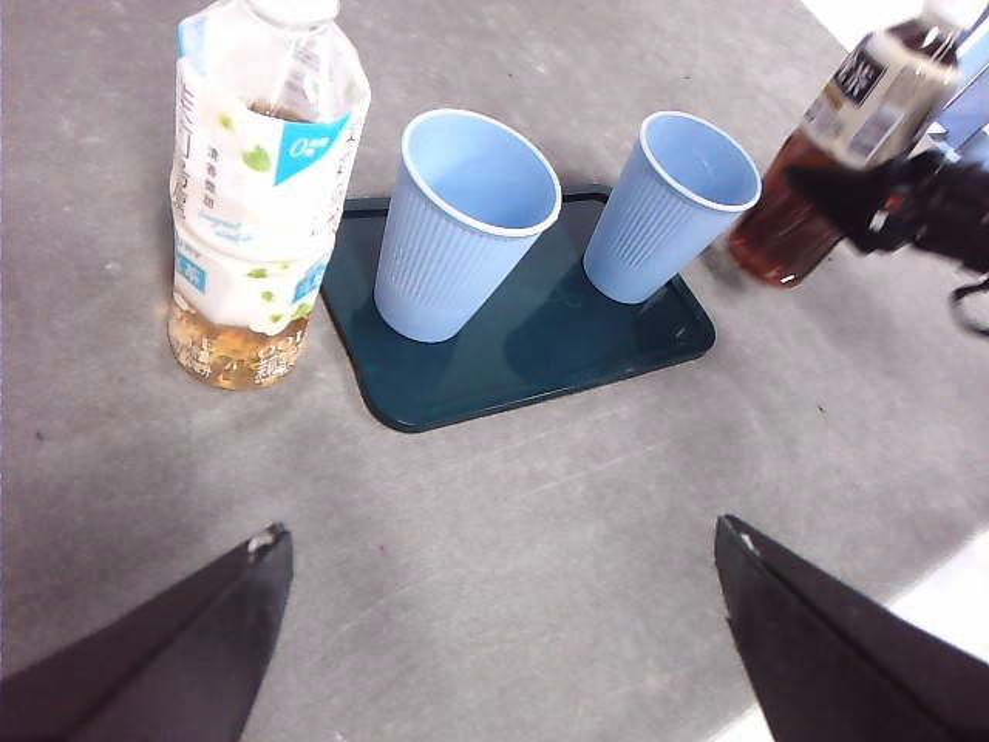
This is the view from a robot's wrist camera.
Putting the blue cup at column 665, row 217 and the bottle at column 272, row 93 in a lunchbox without changing their sideways order in the image, on which side does the blue cup end up: left or right?
Right
Looking from the camera, on which side of the bottle at column 272, row 93 would you find the blue cup, right or left?
Right
A helper must lay a rope straight from the camera to one object. Which requires the longest rope, the bottle at column 272, row 93 or the blue cup?
The blue cup
